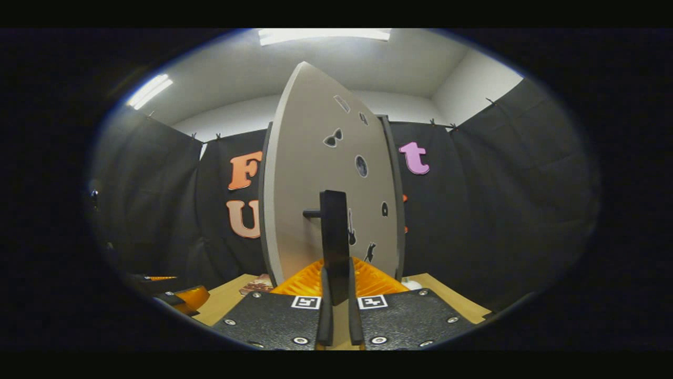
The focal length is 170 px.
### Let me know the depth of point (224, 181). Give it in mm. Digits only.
1015

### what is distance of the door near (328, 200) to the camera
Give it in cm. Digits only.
12.1

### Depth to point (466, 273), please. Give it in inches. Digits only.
31.7

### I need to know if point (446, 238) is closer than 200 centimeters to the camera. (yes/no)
yes

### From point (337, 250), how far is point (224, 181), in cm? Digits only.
122.1

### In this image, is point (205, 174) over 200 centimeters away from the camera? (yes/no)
no

